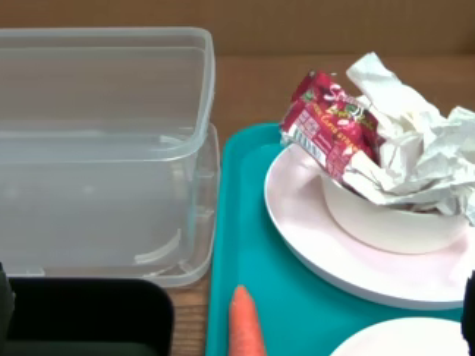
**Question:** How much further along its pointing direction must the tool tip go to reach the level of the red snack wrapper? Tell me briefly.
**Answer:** Something like 0.220 m.

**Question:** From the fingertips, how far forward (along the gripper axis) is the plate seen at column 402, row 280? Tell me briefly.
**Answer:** 0.147 m or so.

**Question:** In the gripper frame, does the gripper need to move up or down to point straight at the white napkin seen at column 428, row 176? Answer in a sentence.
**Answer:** Move down.

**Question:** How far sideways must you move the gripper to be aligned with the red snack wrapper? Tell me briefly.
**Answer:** Approximately 0.063 m right.

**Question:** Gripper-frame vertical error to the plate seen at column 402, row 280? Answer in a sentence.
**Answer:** Go 0.144 m down.

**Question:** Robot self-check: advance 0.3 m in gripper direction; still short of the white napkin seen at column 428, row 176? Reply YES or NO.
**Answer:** NO

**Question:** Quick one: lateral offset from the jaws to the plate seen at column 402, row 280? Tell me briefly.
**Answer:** Approximately 0.100 m right.

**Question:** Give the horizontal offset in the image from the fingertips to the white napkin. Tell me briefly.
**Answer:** Estimate: 0.105 m right.

